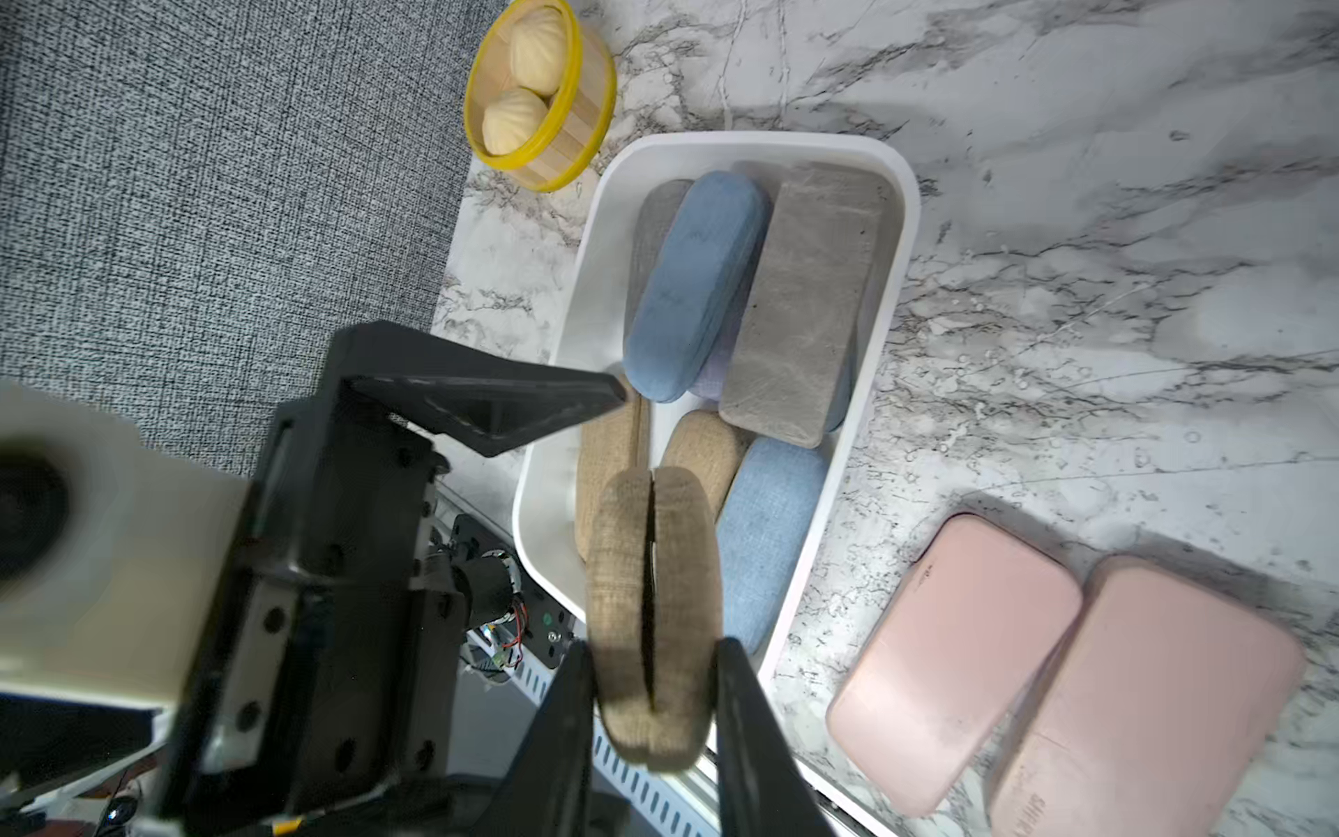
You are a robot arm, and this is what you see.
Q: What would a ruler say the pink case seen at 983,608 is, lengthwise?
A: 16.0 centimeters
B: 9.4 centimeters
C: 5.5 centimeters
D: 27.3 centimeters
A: A
